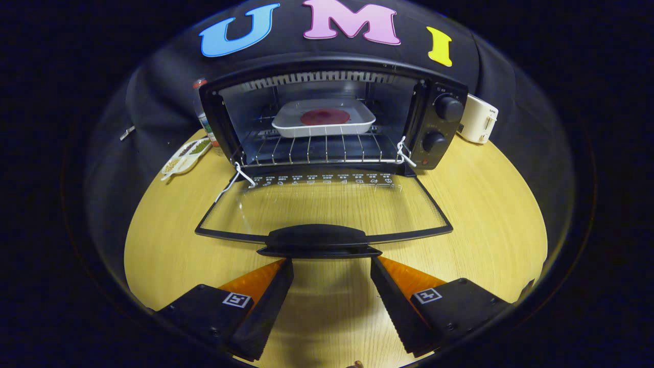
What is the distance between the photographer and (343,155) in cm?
21.6

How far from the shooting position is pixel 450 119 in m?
0.141

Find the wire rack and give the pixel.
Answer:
(317, 148)

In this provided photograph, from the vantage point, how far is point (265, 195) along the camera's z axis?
0.712 feet

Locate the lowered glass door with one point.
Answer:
[327,209]

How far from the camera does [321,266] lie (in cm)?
14.8

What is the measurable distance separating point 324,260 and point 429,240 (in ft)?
0.424

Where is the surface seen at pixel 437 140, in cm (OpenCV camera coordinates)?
(13.3, -6.6, 16.7)

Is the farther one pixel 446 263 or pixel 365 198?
pixel 365 198

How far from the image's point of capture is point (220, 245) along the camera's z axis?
0.156m

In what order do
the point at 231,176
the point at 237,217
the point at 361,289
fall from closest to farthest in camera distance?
the point at 361,289 → the point at 237,217 → the point at 231,176

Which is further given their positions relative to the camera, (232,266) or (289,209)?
(289,209)

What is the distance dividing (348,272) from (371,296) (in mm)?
40

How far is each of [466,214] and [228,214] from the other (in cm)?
34.8

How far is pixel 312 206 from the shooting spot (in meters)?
0.205

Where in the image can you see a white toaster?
[477,120]

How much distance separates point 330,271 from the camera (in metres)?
0.143

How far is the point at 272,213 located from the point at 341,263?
10.7cm

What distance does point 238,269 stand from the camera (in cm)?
13.6

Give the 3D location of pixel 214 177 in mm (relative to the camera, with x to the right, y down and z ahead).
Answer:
(-219, -19, 252)
